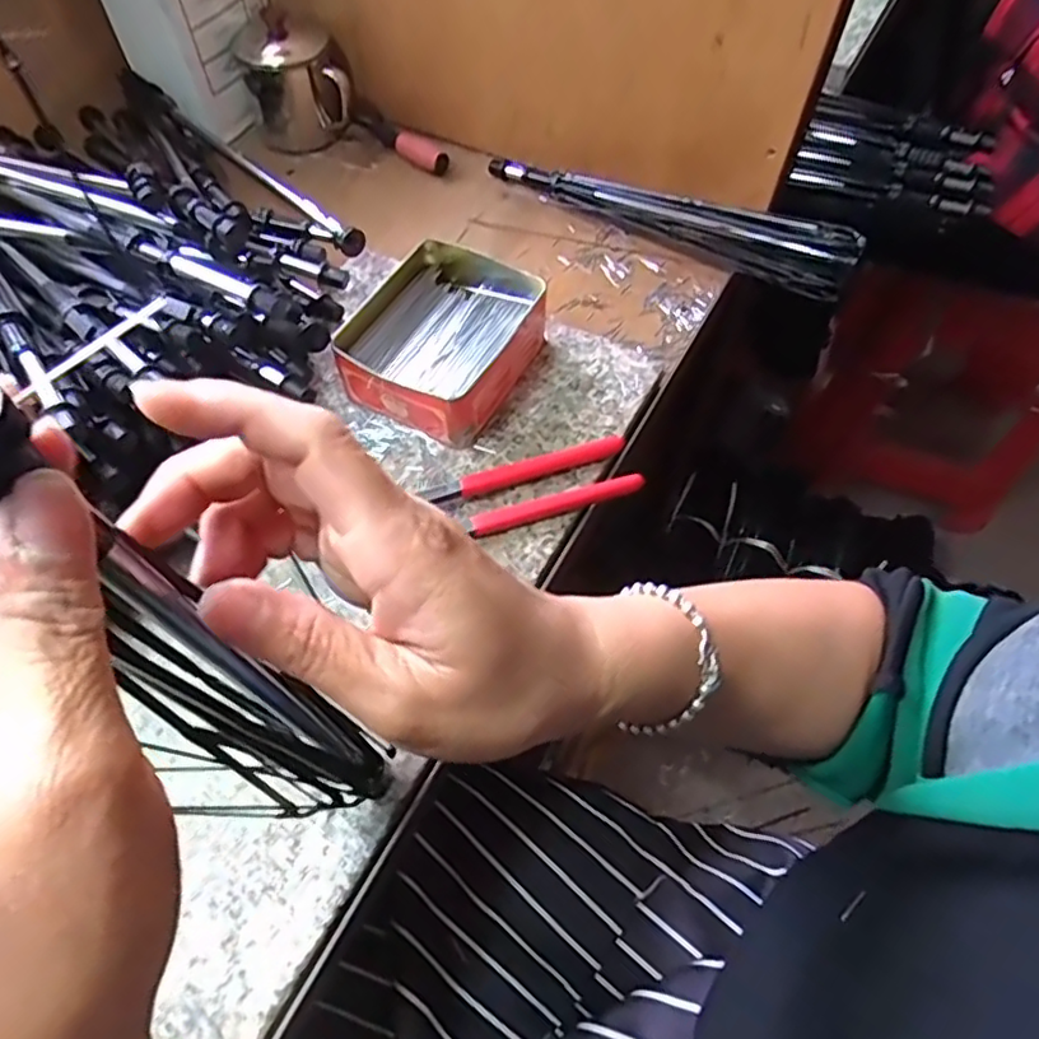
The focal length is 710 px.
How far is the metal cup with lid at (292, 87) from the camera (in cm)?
62.0
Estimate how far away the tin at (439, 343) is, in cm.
46.5
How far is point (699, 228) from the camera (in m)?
0.544
